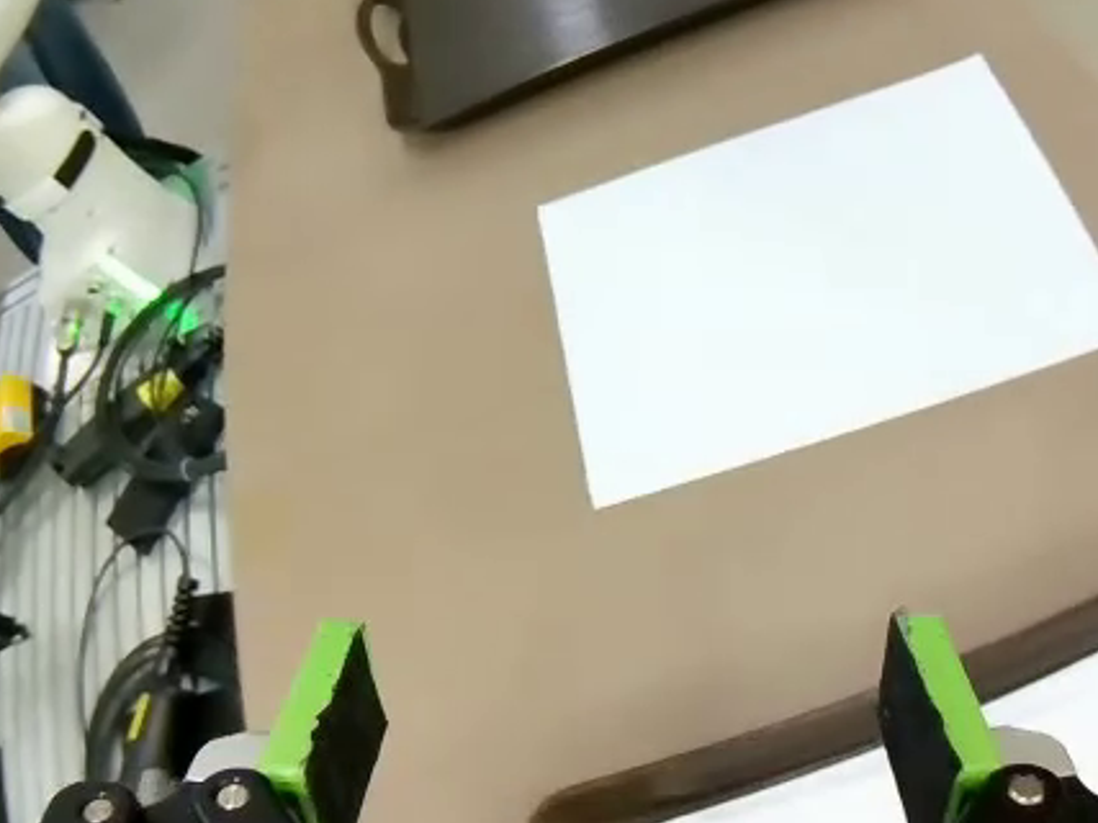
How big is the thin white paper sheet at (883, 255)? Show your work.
True span ≈ 29.7 cm
Edge pixels: (567, 362), (1064, 194)
Apparent span = √((1064 − 567)² + (362 − 194)²) = 525 px
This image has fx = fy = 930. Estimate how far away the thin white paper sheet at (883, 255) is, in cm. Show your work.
Distance from the camera = focal length × true span ÷ apparent span = 930 × 29.7 ÷ 525 = 52.6 cm
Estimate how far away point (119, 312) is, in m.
0.827
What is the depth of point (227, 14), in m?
2.738
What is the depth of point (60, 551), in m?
0.767
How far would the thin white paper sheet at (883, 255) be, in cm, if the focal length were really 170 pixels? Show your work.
Distance from the camera = focal length × true span ÷ apparent span = 170 × 29.7 ÷ 525 = 9.6 cm
